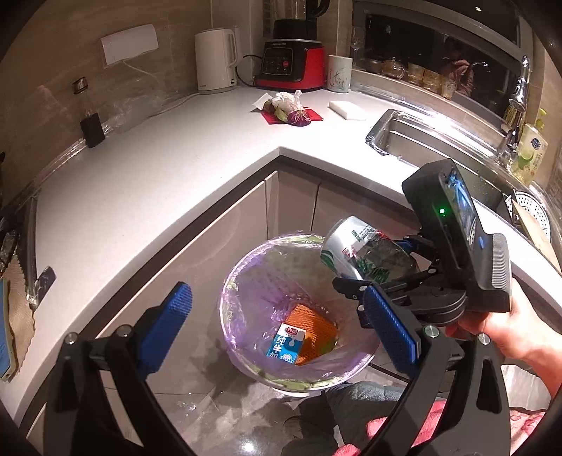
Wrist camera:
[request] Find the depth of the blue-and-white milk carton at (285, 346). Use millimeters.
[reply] 442 mm
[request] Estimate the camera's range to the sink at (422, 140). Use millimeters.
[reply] 545 mm
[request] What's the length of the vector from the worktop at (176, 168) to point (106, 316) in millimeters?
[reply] 227 mm
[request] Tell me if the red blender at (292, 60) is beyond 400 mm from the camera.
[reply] yes
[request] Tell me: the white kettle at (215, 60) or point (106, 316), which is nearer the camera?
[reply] point (106, 316)
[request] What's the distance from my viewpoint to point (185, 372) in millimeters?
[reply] 389 mm
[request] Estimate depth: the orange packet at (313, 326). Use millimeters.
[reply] 478 mm
